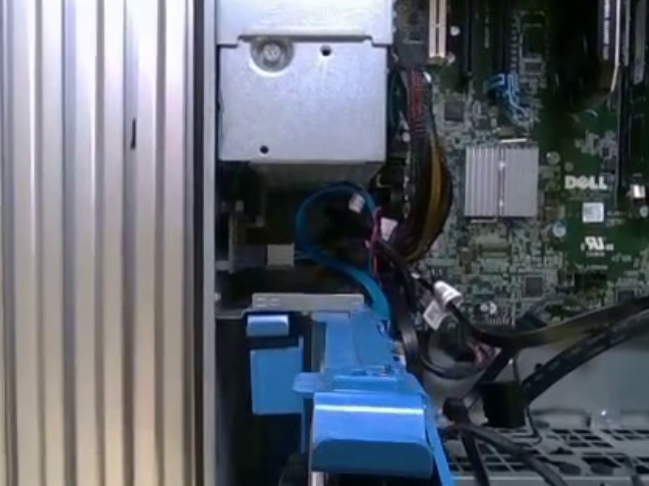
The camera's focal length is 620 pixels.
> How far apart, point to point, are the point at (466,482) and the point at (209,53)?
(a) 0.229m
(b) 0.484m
(a) 0.229m
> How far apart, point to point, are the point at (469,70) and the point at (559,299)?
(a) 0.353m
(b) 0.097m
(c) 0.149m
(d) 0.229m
(c) 0.149m
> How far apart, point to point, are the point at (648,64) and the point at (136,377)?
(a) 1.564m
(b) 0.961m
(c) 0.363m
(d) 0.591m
(c) 0.363m
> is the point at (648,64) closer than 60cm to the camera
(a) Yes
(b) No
(a) Yes
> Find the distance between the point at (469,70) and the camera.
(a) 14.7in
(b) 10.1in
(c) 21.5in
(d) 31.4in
(a) 14.7in
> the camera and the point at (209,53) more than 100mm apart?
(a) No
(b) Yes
(b) Yes
